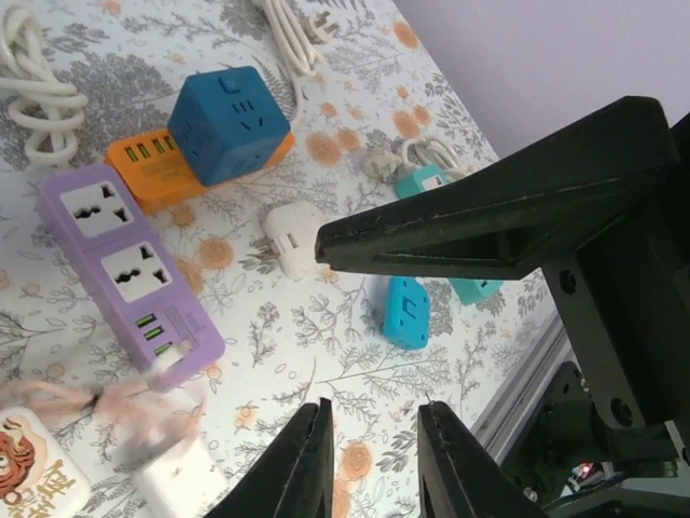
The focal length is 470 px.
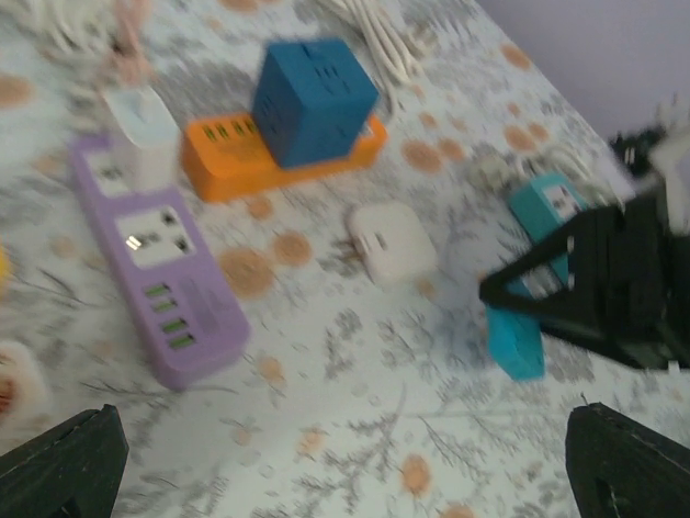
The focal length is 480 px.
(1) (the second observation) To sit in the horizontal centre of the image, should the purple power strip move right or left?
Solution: Right
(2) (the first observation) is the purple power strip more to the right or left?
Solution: Left
